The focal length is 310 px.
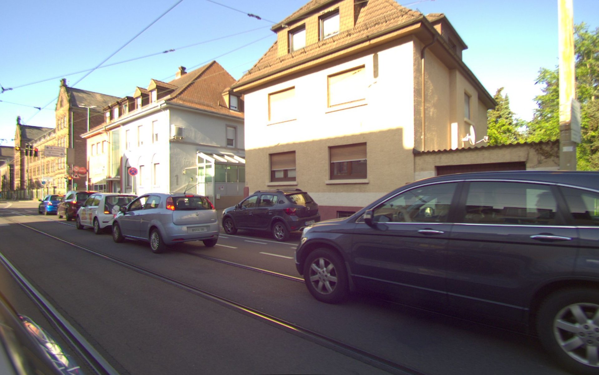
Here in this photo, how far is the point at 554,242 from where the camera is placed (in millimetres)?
2585

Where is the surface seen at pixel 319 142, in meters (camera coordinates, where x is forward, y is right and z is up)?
(13.33, 1.07, 1.85)

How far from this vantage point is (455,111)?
13793mm

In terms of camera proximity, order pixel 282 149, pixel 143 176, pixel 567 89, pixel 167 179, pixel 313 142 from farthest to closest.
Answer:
pixel 143 176 > pixel 167 179 > pixel 282 149 > pixel 313 142 > pixel 567 89

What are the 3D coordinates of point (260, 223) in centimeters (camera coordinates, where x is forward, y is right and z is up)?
(1034, -114, -121)

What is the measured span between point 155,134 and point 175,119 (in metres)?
2.79

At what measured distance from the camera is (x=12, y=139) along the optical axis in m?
24.5

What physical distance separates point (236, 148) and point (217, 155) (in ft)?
7.84

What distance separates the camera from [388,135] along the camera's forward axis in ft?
37.1

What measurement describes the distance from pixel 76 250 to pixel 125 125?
74.1 ft

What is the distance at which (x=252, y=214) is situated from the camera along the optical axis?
10649mm

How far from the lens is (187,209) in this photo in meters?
7.70

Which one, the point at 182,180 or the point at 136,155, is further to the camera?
the point at 136,155

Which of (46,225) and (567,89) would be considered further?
(46,225)

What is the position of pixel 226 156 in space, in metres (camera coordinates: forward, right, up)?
(25.14, -5.52, 2.36)

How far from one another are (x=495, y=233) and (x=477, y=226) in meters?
0.17

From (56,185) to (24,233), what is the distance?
215 ft

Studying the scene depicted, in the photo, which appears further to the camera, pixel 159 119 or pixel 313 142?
pixel 159 119

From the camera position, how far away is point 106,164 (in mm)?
29983

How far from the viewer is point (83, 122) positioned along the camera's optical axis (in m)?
60.4

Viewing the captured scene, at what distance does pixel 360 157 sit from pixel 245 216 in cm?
498

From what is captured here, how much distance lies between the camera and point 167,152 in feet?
73.3

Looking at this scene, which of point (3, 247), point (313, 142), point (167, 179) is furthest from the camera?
point (167, 179)
